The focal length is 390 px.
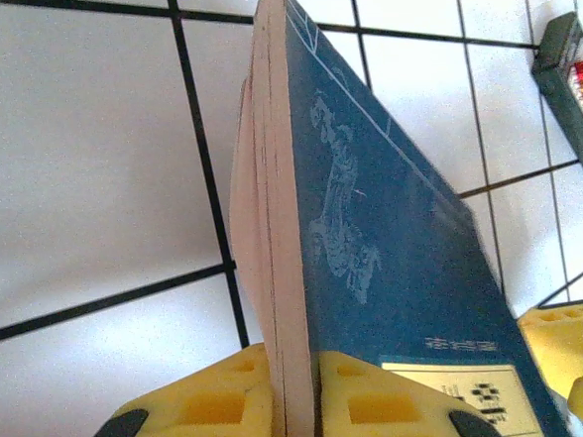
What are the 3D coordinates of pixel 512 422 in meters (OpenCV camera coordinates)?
(0.090, 0.084, 0.159)

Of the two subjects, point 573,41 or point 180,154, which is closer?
point 180,154

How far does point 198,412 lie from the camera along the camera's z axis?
0.227ft

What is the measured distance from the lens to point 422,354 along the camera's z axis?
0.493ft

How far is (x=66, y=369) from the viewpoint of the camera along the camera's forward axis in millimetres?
122

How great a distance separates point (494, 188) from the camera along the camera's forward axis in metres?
0.273

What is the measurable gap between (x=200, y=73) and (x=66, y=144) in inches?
2.23

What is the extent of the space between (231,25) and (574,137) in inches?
12.76

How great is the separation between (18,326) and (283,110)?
0.105m

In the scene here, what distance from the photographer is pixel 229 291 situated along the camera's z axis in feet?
0.512

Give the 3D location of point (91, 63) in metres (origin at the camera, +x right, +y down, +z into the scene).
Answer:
(-0.067, -0.052, 0.131)

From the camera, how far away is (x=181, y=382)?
72 mm

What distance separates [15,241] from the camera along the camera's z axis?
11.7 centimetres

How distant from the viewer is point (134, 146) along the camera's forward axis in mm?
138

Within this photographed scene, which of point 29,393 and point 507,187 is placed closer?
point 29,393

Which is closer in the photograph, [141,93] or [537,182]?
[141,93]

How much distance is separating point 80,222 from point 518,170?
29.3 centimetres
